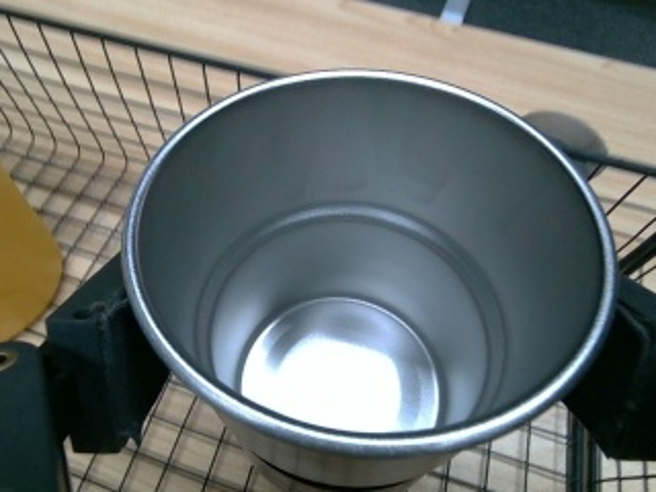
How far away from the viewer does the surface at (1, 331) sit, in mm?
approximately 159 mm

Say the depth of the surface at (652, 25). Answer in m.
approximately 1.376 m

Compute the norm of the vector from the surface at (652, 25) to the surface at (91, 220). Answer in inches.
approximately 68.2 in

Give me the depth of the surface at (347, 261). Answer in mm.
approximately 116 mm

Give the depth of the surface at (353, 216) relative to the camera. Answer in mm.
approximately 106 mm

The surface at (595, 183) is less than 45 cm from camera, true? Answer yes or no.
yes

